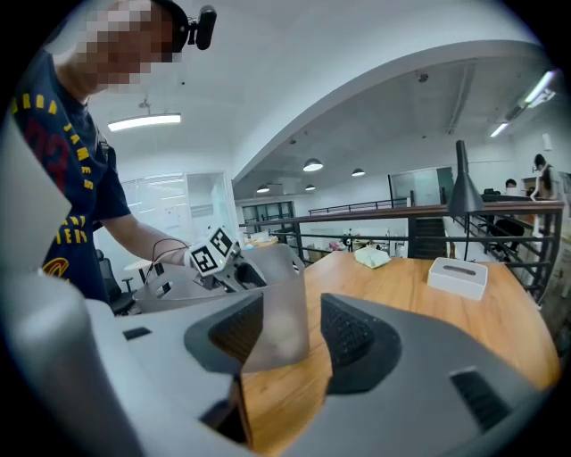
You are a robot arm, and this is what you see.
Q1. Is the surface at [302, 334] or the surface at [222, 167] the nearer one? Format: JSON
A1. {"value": "surface at [302, 334]"}

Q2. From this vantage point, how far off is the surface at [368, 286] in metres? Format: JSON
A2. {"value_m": 0.47}

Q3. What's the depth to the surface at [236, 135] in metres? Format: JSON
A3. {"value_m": 2.61}

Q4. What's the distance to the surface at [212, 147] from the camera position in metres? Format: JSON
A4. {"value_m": 2.75}

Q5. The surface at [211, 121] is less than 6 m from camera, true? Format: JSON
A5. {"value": true}

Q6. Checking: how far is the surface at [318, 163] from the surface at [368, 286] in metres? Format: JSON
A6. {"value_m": 3.30}

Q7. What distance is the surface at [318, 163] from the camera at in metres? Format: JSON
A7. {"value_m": 3.18}

